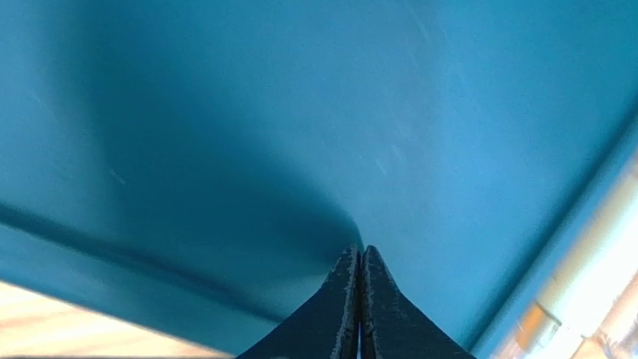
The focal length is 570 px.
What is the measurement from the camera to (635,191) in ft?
1.119

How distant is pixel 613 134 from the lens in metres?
0.156

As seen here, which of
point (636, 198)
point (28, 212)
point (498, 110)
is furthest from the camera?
point (636, 198)

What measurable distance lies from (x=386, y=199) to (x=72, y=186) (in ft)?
0.243

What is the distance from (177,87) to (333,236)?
2.12 inches

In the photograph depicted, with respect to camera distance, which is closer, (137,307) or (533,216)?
(137,307)

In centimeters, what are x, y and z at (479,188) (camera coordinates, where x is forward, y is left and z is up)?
(15.2, -4.4, -0.2)

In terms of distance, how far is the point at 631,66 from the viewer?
0.492 ft

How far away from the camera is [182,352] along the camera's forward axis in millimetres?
336

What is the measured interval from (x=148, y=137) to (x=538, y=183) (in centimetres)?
10.4

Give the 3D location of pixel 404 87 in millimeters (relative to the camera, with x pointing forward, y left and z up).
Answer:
(138, -21, 23)

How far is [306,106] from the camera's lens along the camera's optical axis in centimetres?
13.5

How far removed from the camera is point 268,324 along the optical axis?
0.484ft

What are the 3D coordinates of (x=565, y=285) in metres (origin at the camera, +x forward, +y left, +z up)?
(0.358, -0.162, -0.069)

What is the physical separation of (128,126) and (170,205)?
2.0 cm

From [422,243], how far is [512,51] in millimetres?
56

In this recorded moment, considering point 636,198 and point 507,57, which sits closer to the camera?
point 507,57

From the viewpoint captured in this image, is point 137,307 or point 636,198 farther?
point 636,198

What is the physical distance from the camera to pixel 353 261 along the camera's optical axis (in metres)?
0.134

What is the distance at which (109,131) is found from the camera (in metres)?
0.126

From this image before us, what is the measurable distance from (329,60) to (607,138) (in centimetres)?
8.5

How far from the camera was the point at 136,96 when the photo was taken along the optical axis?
0.125 metres

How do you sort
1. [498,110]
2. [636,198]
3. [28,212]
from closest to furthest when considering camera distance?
[28,212] < [498,110] < [636,198]
